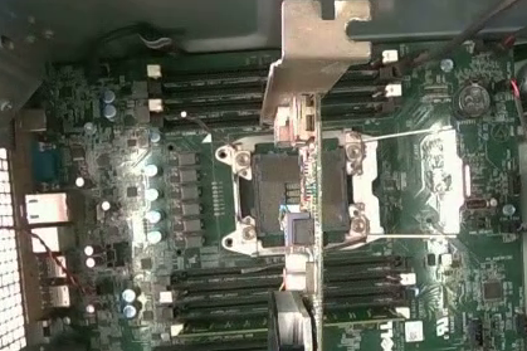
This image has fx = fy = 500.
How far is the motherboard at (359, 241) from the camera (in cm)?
31.9
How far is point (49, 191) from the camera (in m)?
0.29
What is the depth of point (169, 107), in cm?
30.4
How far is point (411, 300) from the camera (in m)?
0.31
